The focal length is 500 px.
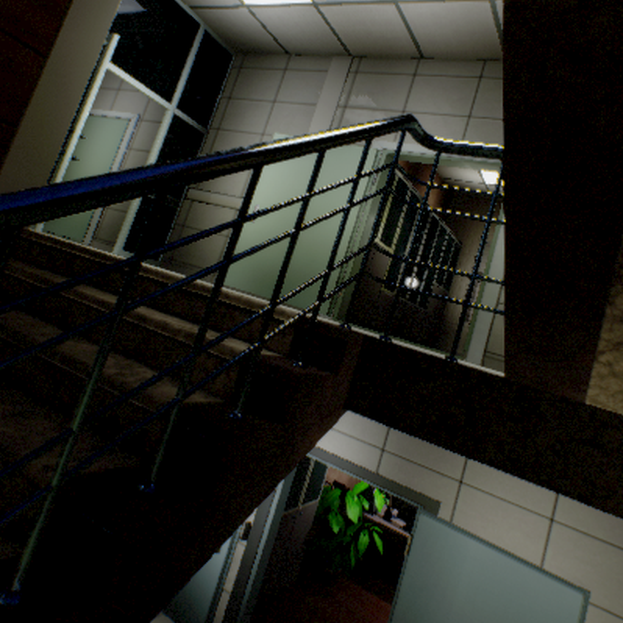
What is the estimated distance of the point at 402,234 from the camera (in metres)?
7.21

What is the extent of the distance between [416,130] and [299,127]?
4.54 m

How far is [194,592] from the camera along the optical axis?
5781mm

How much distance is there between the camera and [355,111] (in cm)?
596

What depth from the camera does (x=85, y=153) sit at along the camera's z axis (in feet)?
27.4

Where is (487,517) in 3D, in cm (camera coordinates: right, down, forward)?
(161, 183, 460)

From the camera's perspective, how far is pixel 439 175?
30.7 ft

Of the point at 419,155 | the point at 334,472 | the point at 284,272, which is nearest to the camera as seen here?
the point at 284,272

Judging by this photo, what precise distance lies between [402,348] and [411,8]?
4353 millimetres

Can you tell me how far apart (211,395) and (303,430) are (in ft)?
1.11

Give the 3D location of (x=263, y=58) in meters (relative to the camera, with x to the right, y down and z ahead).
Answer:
(-0.68, -3.61, 6.84)

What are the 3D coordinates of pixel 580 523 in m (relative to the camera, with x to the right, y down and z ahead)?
(2.27, 1.77, 4.22)

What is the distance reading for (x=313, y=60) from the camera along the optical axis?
21.0 ft

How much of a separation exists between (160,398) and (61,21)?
3036mm

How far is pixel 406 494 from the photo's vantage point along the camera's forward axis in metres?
4.97

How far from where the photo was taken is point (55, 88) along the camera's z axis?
338 cm

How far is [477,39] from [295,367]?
15.5 feet

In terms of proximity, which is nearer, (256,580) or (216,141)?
(256,580)

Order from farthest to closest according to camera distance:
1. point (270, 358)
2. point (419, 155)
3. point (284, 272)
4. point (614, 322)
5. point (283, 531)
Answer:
point (283, 531) > point (419, 155) > point (270, 358) > point (284, 272) > point (614, 322)

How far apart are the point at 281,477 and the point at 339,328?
0.55 meters

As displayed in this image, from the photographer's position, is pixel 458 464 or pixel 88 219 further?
pixel 88 219

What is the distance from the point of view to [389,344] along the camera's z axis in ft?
6.45
